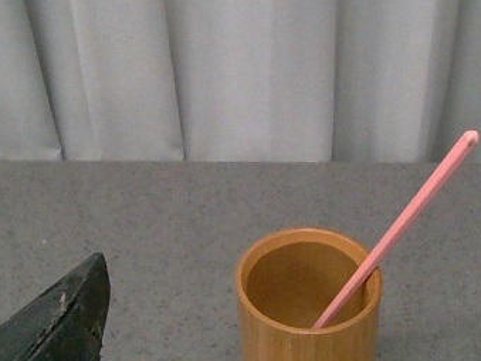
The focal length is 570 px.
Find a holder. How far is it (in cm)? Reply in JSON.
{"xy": [310, 353], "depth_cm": 28.3}
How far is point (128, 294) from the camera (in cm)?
47.1
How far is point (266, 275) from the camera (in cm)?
32.4
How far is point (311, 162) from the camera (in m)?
0.644
